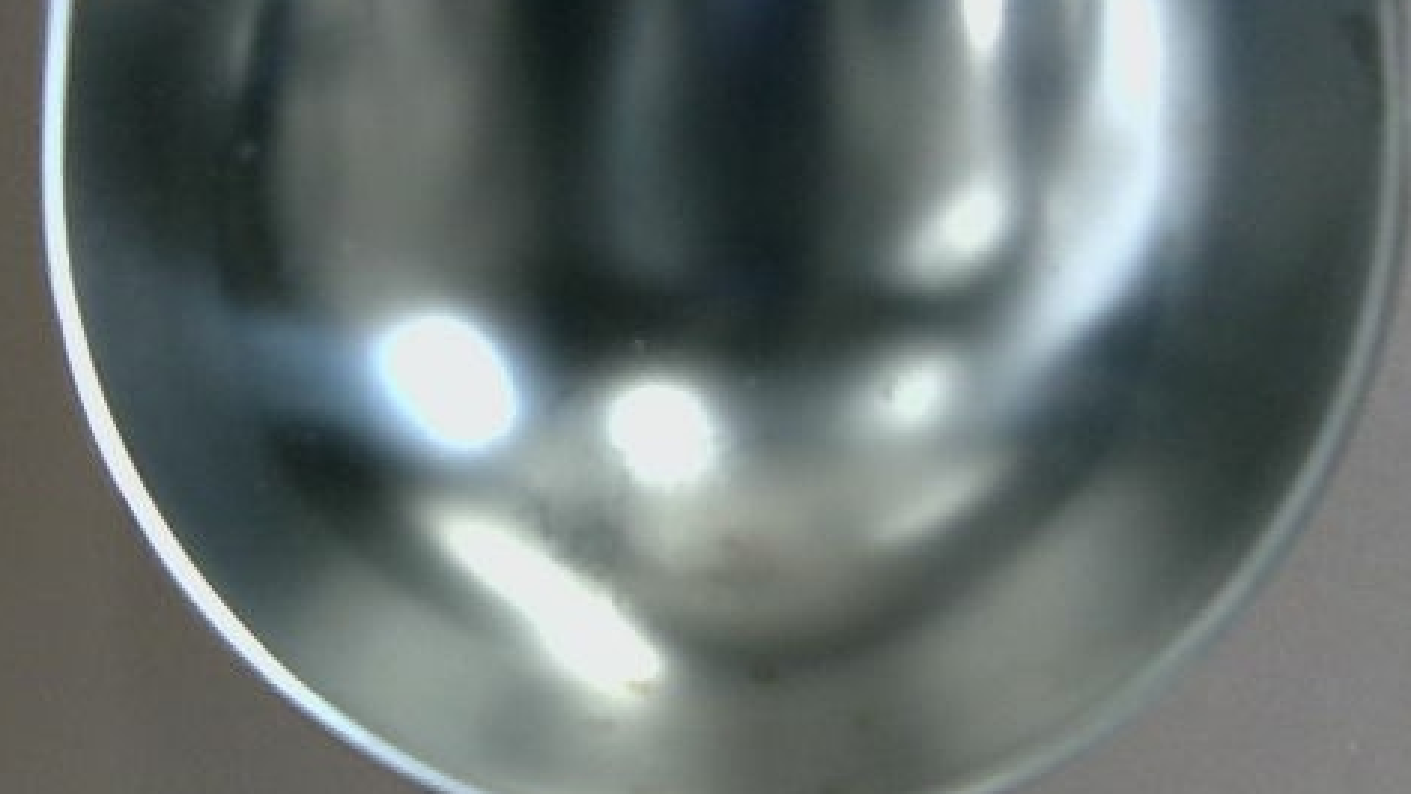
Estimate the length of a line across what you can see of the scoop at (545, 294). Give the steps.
Actual span ≈ 12.2 cm
Edge pixels: (58, 294), (1385, 294)
Span in the image = 1385 − 58 = 1327 px
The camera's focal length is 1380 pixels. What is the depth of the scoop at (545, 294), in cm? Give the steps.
Depth = focal length × actual span / span in the image = 1380 × 12.2 / 1327 = 12.7 cm
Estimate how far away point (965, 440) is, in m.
0.137
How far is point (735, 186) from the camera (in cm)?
14.0
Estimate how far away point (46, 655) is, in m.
0.213
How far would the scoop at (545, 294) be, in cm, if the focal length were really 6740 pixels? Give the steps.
Depth = focal length × actual span / span in the image = 6740 × 12.2 / 1327 = 62.0 cm
